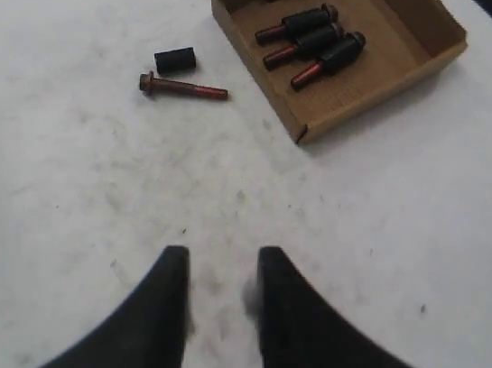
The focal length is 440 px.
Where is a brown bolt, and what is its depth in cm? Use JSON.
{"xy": [150, 85], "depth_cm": 36.4}
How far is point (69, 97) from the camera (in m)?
0.372
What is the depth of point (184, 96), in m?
0.375
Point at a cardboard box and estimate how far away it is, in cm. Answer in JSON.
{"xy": [383, 0], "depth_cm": 40.8}
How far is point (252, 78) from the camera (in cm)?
38.2
